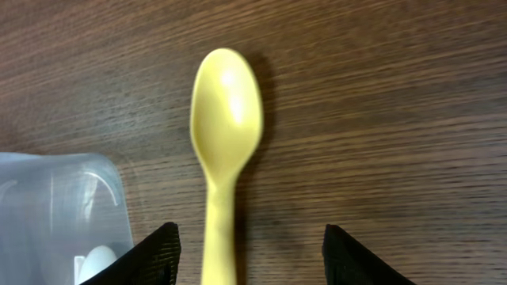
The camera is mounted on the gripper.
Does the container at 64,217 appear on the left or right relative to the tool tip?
left
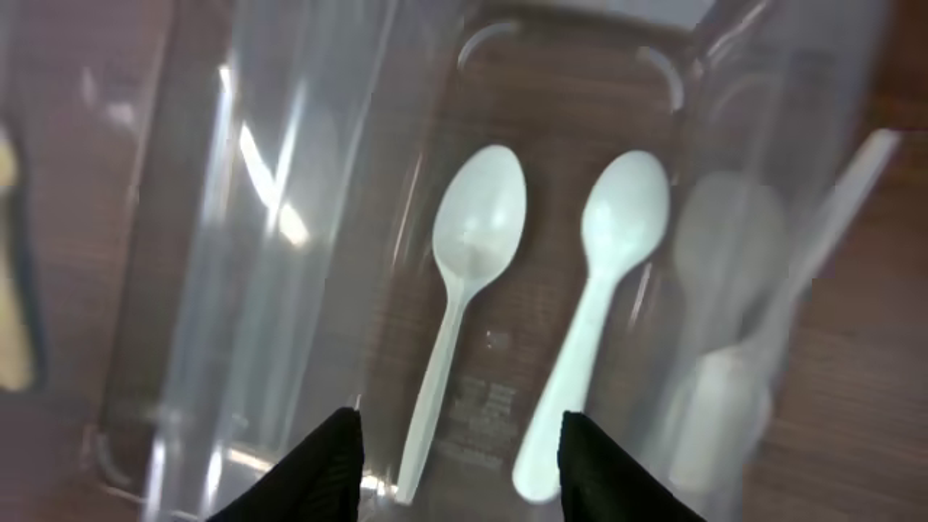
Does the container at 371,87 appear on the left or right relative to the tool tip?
left
